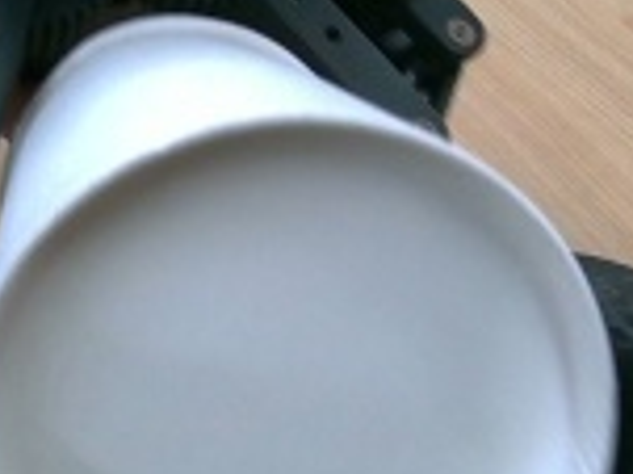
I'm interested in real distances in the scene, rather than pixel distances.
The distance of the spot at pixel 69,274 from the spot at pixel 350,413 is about 1 inch.
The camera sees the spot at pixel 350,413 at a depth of 3 inches.
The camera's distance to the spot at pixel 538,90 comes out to 15 inches.
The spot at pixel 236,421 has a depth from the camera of 3 inches.
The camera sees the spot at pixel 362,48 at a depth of 7 inches.
